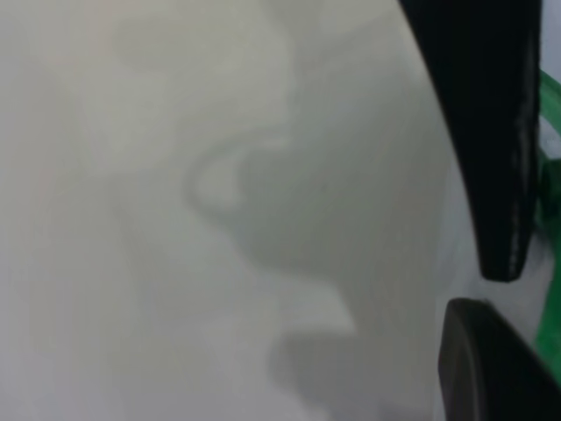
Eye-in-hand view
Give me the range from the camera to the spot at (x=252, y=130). I'd say 315 mm.
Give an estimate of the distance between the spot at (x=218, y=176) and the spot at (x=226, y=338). Roughly 91 mm.
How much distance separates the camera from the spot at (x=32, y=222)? It's 309 mm away.
